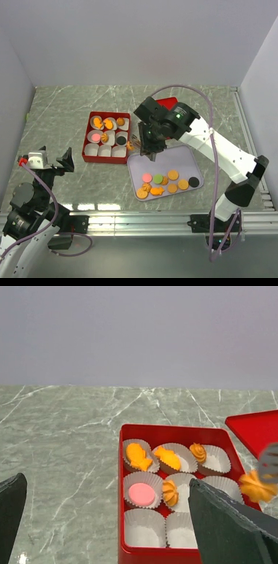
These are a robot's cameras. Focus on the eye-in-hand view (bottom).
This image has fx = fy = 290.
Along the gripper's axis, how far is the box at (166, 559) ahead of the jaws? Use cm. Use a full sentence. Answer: The gripper's remaining advance to be level with the box at (166, 559) is 4.1 centimeters.
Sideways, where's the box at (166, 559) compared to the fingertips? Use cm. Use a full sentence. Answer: The lateral shift required before the jaws line up with the box at (166, 559) is 6.7 centimeters right.
